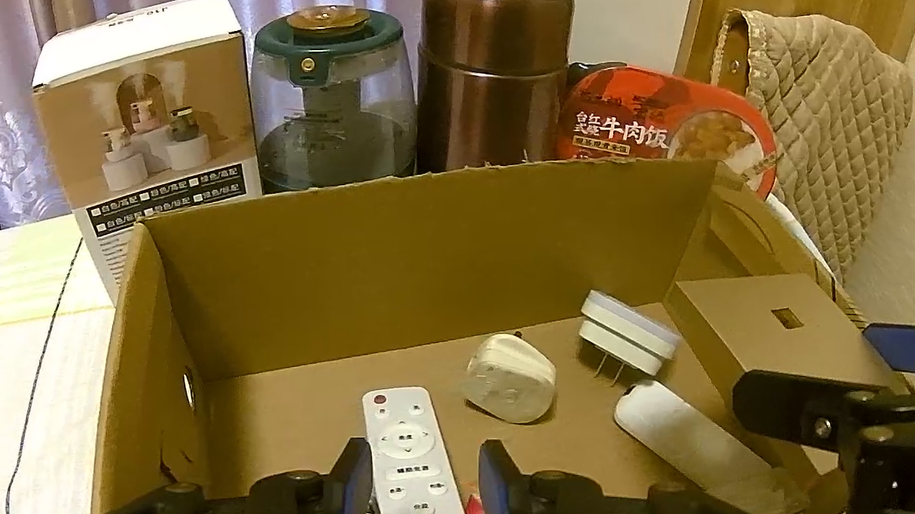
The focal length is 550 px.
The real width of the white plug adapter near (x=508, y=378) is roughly 51 mm.
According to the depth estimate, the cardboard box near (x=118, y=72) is 252 mm from the camera.
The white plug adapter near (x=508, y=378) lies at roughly 291 mm from the camera.
